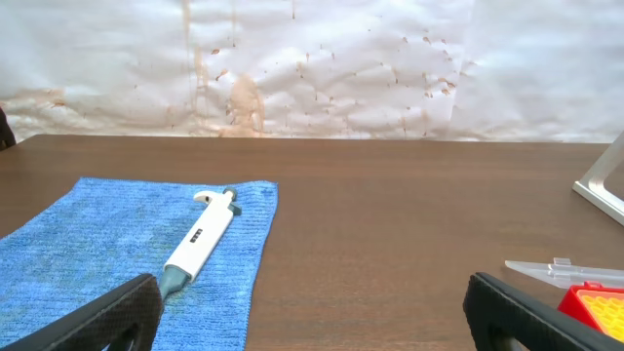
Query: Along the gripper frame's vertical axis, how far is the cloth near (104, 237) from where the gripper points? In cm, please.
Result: Down: 15.0 cm.
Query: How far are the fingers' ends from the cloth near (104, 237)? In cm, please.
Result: About 35.4 cm.
